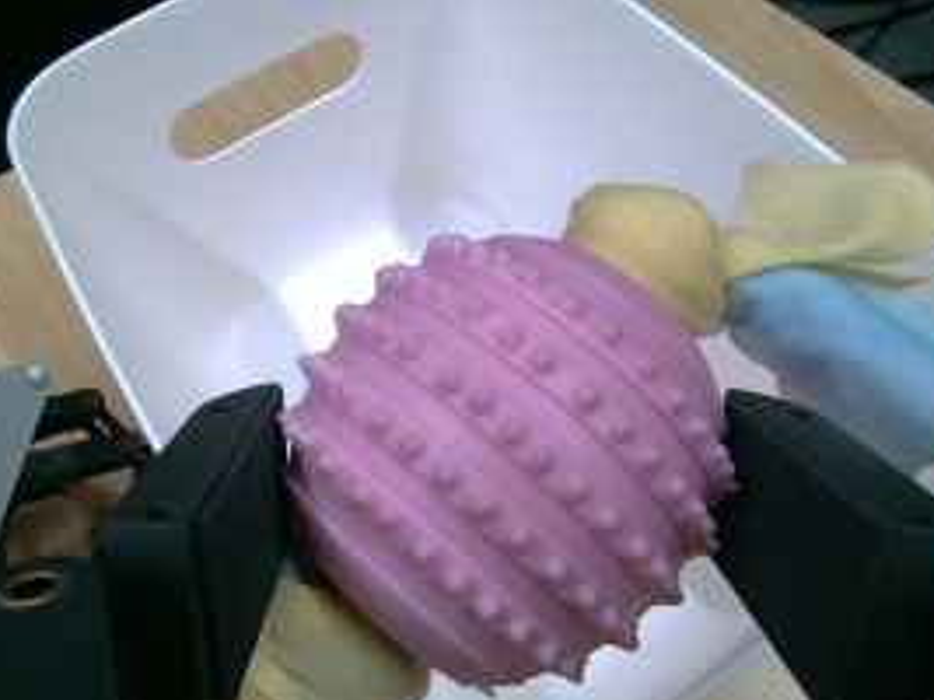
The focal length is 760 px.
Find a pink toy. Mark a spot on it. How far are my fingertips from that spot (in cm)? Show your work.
Where the fingertips would meet: at (499, 460), depth ≈ 11.2 cm
Pink toy: at (505, 425), depth ≈ 7.9 cm
Forward = object depth − fingertip depth = 7.9 − 11.2 = -3.3 cm
Right of the fingertips ≈ -0.2 cm
Down from the fingertips ≈ -0.6 cm
Total distance = √(forward² + right² + down²) = √((-3.3)² + (-0.2)² + (-0.6)²) = 3.4 cm
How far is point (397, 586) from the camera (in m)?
0.082
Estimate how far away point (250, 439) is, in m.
0.082
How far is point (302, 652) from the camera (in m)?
0.088
